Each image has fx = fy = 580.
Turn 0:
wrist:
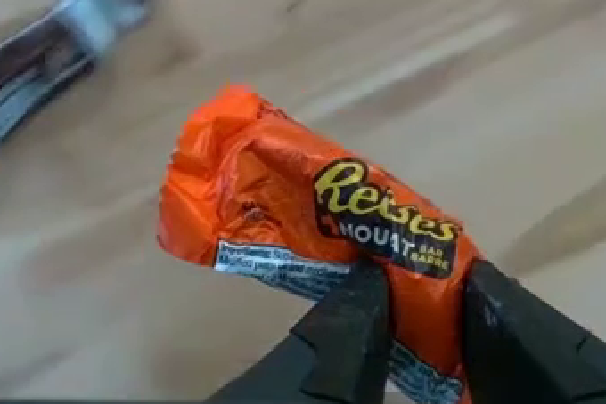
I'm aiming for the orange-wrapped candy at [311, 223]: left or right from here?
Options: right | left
left
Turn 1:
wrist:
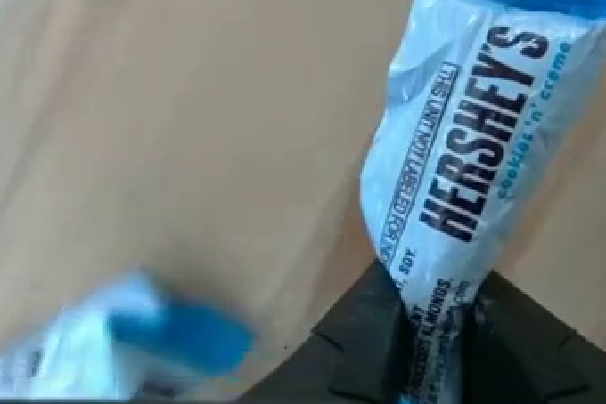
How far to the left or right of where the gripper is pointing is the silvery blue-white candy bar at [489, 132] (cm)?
right by 0.6 centimetres
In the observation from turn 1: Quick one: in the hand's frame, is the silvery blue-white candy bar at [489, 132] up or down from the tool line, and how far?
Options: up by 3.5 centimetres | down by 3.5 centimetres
up by 3.5 centimetres
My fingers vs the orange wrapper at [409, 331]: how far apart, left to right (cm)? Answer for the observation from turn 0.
left by 0.5 centimetres
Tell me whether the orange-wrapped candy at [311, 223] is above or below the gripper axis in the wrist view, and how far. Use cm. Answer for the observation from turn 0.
up by 1.5 centimetres
